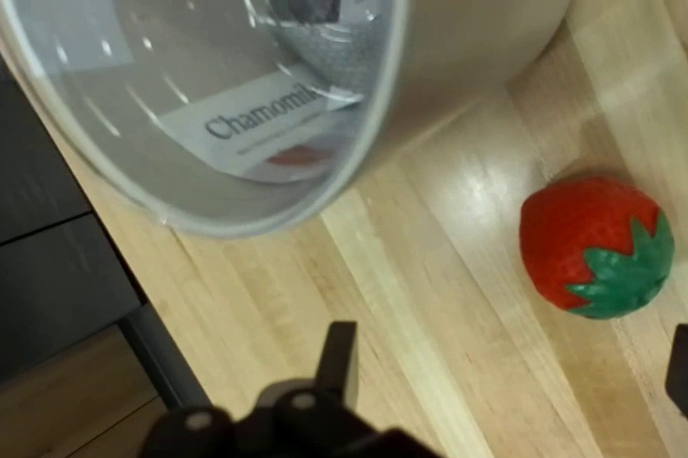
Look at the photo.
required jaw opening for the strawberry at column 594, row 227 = 1.7 inches
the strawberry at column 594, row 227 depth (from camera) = 6.5 inches
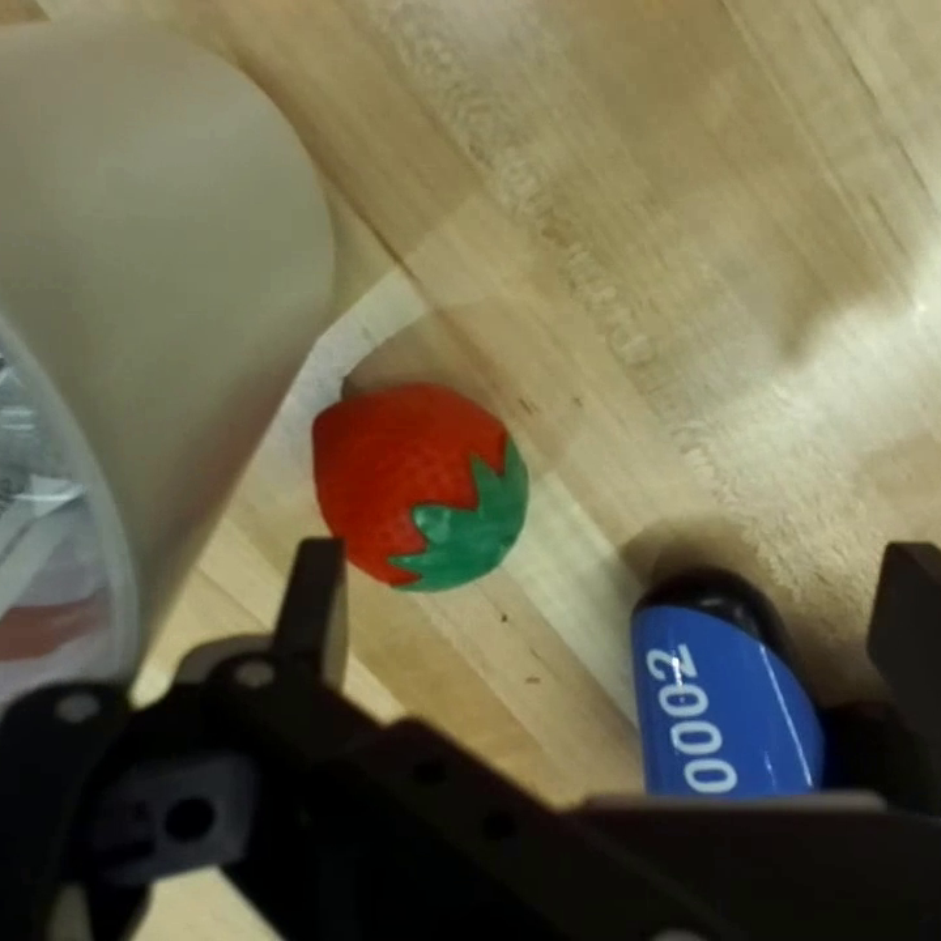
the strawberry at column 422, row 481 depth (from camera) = 7.5 inches
